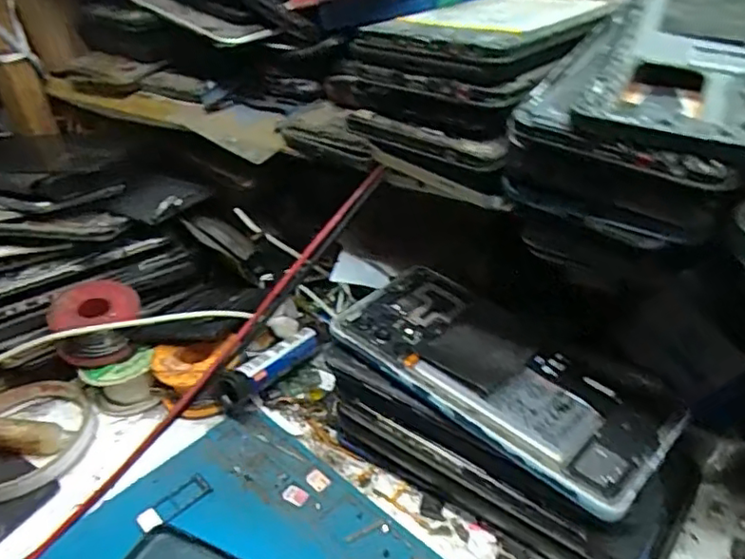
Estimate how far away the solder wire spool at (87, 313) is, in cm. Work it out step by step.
Endpoints: (46, 315), (140, 315)
Real size ≈ 6.0 cm
Apparent size = 140 - 46 = 94 px
Focal length ≈ 610 px
Depth = focal length · real size / apparent size = 610 · 6.0 / 94 = 38.9 cm
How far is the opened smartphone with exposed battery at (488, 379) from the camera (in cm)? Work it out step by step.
Endpoints: (373, 291), (659, 469)
Real size ≈ 15.9 cm
Apparent size = √((659 - 373)² + (469 - 291)²) = 337 px
Depth = focal length · real size / apparent size = 610 · 15.9 / 337 = 28.8 cm
